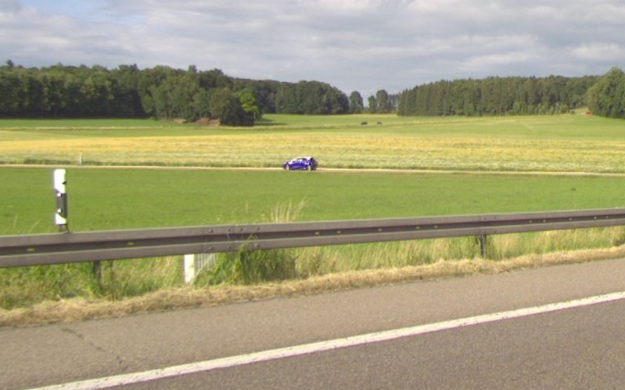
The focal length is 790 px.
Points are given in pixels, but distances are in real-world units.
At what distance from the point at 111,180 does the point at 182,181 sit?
20.9ft

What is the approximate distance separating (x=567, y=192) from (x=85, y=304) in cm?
5230

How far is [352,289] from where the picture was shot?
9.52m

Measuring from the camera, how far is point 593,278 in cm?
990

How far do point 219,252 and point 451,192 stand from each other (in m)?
48.2

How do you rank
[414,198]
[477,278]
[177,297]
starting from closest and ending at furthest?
[177,297], [477,278], [414,198]

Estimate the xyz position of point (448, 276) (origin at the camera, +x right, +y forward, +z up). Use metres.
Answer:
(1.83, 10.41, -1.05)

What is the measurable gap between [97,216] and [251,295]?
33980mm

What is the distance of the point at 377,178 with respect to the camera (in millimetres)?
79355

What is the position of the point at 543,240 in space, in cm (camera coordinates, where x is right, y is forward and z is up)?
(575, 1903, -109)

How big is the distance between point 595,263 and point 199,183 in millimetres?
60312

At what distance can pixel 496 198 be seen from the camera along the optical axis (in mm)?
51484

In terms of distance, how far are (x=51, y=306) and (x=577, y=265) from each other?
7.10 meters

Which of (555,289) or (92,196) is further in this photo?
(92,196)

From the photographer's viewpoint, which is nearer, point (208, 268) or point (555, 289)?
point (555, 289)

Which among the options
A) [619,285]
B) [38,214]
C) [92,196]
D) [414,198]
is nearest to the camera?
[619,285]

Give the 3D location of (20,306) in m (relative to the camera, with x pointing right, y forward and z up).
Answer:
(-2.79, 8.22, -1.03)

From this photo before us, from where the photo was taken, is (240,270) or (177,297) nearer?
(177,297)

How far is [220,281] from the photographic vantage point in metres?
9.53

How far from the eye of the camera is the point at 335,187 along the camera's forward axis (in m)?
65.2

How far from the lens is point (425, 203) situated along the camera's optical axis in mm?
47336

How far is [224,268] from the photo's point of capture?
9746mm

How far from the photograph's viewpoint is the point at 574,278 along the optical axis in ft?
32.8
